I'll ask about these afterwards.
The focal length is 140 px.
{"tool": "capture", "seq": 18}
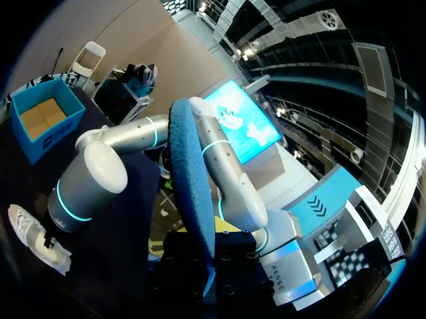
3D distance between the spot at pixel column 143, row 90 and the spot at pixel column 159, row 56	0.76 meters
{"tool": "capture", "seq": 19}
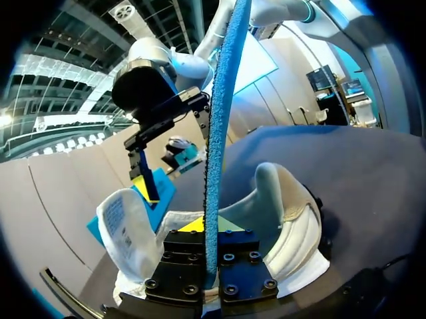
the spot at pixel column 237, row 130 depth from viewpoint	2.15 meters
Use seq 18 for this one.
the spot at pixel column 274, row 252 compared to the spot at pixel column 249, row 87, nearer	The spot at pixel column 274, row 252
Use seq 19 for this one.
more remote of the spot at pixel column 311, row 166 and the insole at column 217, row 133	The spot at pixel column 311, row 166
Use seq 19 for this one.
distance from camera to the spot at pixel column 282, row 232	0.07 meters
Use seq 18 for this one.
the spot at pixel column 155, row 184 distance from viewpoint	0.89 meters
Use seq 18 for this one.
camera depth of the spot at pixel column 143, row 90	1.48 meters
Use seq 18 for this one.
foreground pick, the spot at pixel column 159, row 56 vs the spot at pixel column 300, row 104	The spot at pixel column 159, row 56
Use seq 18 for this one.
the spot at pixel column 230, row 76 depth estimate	1.91 meters
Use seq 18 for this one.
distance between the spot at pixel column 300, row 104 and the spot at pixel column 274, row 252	6.09 meters
